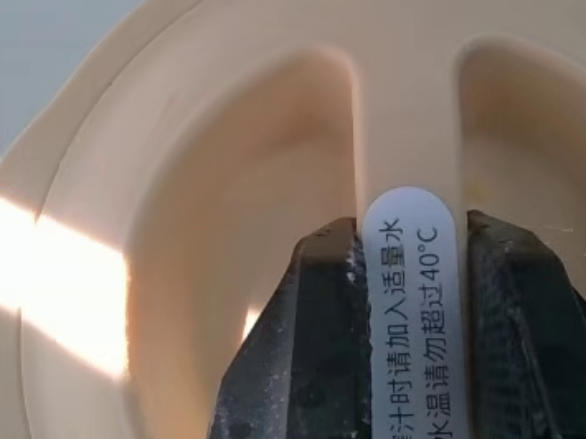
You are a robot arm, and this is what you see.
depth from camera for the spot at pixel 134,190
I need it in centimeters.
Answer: 10.7 centimeters.
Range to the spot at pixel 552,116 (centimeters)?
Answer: 10.9 centimeters.
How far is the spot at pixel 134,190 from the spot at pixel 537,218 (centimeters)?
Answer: 7.0 centimeters.
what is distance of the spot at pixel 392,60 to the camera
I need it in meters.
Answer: 0.103 meters.
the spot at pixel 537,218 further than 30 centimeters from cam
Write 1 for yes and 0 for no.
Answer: 0
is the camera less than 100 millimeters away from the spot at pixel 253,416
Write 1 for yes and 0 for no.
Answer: 1
